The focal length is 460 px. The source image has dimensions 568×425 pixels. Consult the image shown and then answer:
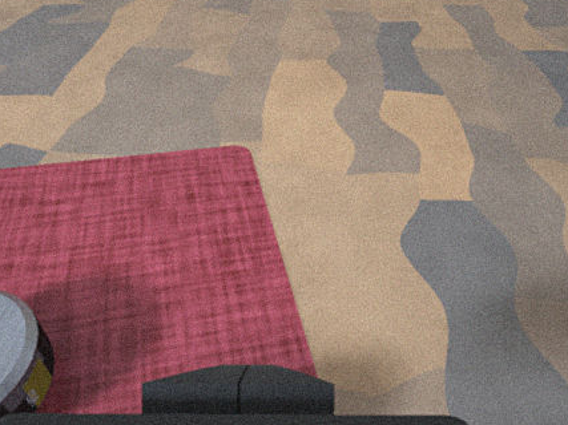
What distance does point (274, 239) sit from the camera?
0.327m

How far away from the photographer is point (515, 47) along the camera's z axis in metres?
0.594

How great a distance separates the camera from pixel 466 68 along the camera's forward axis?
1.782ft

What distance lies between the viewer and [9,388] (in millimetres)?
209

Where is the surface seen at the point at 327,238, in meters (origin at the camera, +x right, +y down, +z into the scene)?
(0.032, 0.019, 0.330)

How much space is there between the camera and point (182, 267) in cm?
30.6

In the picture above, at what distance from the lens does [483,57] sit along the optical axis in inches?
22.31

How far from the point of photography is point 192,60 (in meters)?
0.535

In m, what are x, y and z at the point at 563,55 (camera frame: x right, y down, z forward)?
(0.355, -0.199, 0.581)

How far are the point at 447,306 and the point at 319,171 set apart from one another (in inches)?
6.10

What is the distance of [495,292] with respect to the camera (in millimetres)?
297

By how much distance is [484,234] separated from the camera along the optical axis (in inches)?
13.28

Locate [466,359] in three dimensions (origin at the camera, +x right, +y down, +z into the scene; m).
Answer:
(0.105, 0.085, 0.261)
